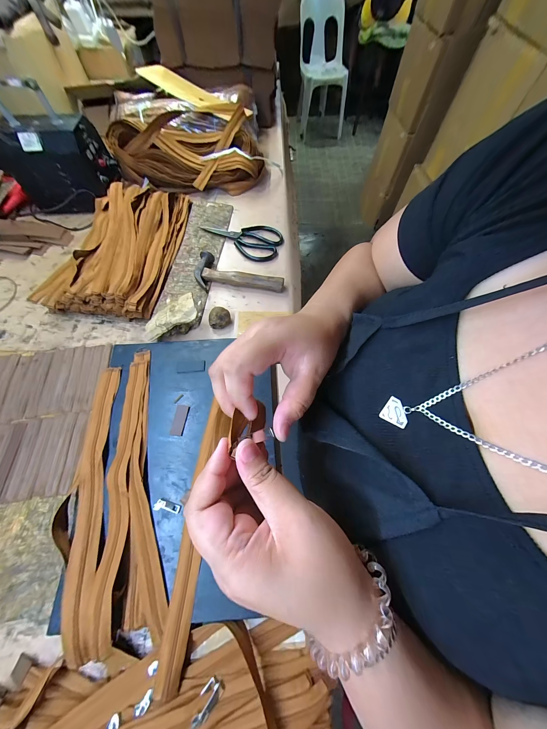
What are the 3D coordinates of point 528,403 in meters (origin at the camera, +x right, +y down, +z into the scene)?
(0.153, 0.023, 0.141)

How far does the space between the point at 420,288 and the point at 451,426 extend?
4.57 inches

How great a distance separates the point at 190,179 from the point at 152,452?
2.267 ft

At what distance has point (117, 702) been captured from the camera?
0.883ft

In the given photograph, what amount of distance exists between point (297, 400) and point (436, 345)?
0.112 meters

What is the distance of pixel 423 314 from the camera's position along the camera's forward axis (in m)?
0.181

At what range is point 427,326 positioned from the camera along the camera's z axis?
18.1 cm

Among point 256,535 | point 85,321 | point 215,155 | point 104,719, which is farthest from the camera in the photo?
point 215,155

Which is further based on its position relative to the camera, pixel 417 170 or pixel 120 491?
pixel 417 170

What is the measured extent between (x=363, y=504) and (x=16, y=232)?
87.9cm

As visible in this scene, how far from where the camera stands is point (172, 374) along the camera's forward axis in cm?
42.1

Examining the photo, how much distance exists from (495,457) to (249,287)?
47.7 cm

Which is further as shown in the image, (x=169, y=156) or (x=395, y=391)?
(x=169, y=156)

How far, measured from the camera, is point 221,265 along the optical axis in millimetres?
548

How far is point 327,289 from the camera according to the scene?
280mm

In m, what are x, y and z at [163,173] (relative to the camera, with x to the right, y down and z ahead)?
(-0.290, -0.501, 0.615)

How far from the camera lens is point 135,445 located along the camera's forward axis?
36.7cm

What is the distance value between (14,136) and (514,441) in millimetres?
931

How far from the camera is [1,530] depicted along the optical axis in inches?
13.46

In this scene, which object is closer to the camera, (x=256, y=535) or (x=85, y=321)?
(x=256, y=535)

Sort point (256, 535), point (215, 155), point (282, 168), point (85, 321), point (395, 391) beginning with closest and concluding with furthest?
1. point (256, 535)
2. point (395, 391)
3. point (85, 321)
4. point (215, 155)
5. point (282, 168)

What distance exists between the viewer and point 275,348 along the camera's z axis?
0.174 m

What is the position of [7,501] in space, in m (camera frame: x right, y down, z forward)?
(-0.406, 0.210, 0.358)
